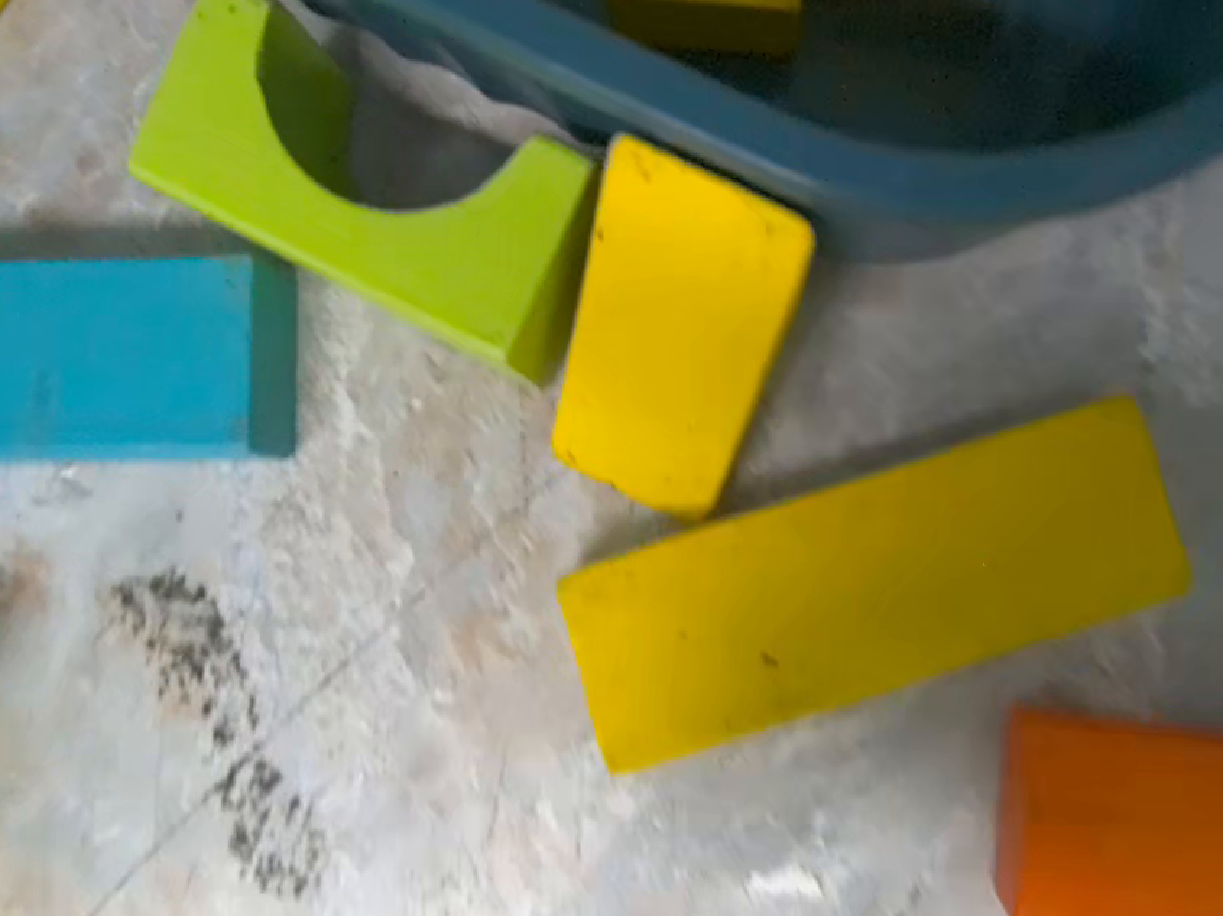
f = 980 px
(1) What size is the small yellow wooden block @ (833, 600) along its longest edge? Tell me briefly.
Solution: About 8.9 cm.
